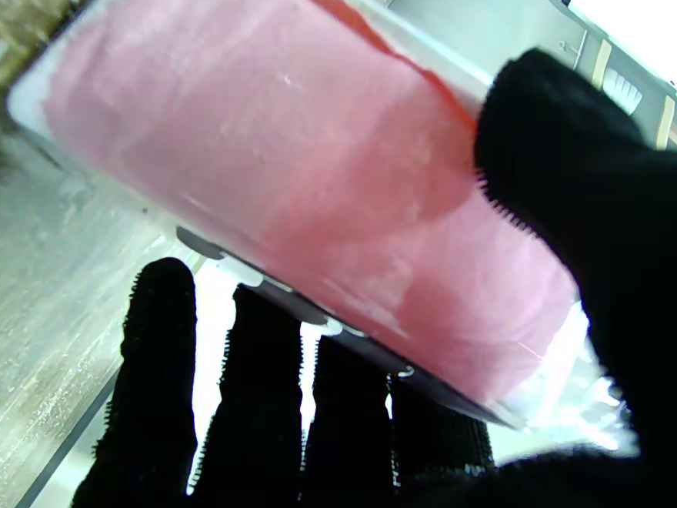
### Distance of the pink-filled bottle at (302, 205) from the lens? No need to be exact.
74 mm.

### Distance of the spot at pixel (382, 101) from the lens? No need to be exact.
73 mm.

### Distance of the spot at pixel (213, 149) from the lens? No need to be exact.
73 mm.

